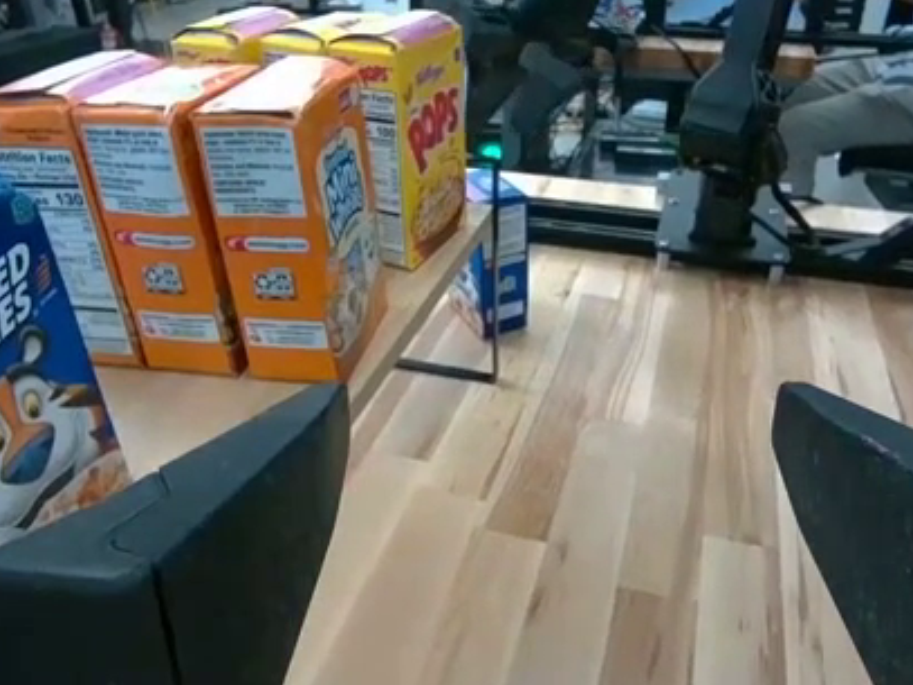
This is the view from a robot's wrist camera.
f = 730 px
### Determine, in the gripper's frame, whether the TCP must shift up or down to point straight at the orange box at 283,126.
up

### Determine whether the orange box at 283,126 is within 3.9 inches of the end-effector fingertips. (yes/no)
no

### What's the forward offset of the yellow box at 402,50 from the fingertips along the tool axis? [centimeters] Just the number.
26.6

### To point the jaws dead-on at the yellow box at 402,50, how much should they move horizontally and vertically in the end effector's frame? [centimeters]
6.0 left; 4.5 up

